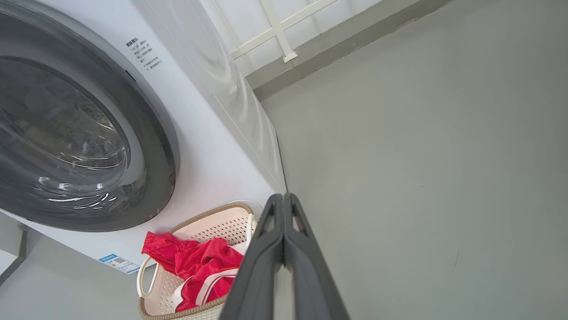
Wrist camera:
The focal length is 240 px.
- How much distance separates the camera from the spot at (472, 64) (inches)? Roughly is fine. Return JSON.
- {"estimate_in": 31}
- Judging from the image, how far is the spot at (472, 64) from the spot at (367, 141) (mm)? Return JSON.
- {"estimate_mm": 424}
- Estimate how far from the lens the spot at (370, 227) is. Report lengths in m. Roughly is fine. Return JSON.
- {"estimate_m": 0.54}
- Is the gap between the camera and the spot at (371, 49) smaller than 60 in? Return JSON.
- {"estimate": true}
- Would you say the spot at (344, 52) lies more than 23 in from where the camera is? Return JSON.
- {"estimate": true}
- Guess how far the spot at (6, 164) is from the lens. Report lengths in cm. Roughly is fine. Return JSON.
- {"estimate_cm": 47}
